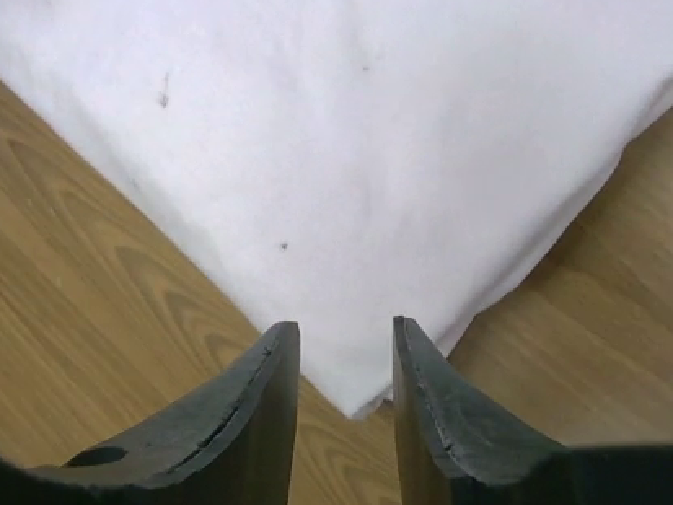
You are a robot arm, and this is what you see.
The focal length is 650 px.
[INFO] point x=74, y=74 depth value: 28 cm.
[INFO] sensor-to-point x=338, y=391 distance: 24 cm.
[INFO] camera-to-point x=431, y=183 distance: 22 cm.
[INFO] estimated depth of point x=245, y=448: 8 cm.
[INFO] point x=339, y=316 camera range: 23 cm.
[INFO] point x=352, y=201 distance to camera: 23 cm.
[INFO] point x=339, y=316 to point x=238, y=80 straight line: 10 cm.
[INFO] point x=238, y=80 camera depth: 24 cm.
